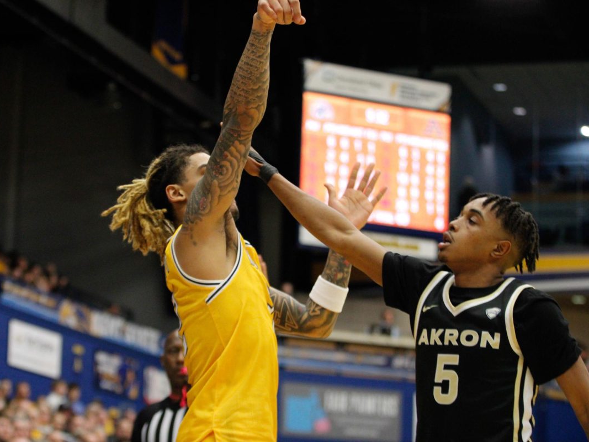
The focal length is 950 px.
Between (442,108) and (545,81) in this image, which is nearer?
(442,108)

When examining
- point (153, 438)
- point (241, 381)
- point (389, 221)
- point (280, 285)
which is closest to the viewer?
point (241, 381)

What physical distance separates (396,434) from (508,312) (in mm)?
10927

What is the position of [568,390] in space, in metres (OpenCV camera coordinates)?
(0.92, 0.57, 3.21)

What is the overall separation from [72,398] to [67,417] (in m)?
0.96

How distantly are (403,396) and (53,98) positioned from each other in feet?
29.8

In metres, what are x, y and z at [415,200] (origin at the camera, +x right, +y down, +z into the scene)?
(1.81, -0.31, 14.19)

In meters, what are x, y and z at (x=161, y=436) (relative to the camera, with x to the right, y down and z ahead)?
(-0.76, 1.22, 5.37)

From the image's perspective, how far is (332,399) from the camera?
13784mm

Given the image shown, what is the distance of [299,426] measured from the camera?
1345cm

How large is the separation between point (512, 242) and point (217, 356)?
1161 millimetres

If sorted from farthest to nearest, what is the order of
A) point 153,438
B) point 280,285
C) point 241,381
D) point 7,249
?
point 280,285 > point 7,249 > point 153,438 > point 241,381

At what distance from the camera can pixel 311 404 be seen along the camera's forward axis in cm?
1366

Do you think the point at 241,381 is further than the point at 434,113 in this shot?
No

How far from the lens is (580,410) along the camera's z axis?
3189mm

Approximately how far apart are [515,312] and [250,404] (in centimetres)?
96

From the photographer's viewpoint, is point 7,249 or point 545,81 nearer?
point 7,249

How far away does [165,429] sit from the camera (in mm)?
5376

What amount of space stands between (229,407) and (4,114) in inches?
617

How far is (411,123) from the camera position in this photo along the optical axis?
14.5 m

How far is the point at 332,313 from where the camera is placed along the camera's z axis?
396cm

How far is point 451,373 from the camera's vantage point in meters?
3.30

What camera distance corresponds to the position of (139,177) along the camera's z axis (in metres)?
20.5
